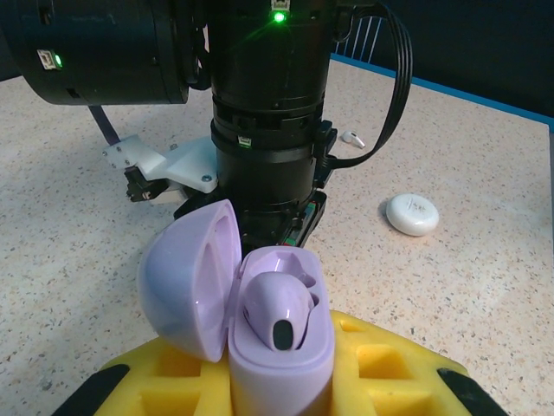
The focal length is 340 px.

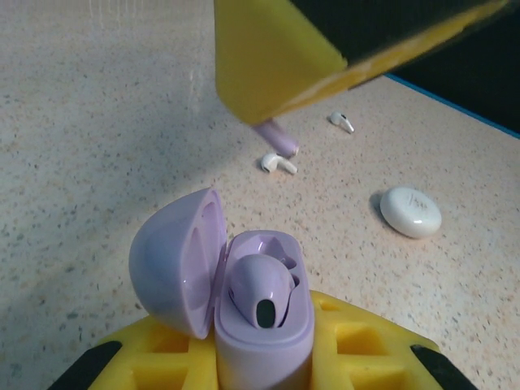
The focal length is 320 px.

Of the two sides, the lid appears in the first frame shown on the left.
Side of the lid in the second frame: left.
